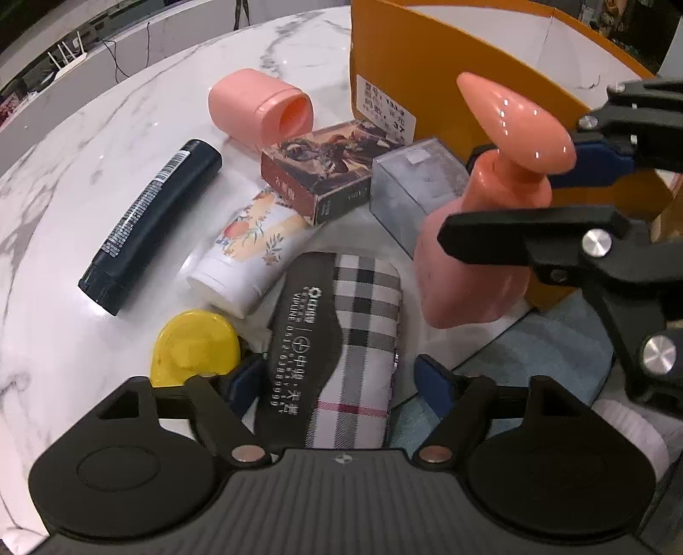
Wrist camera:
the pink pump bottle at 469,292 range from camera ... 108 millimetres.
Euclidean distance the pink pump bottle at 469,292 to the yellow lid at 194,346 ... 127 millimetres.
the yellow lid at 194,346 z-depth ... 144 millimetres.
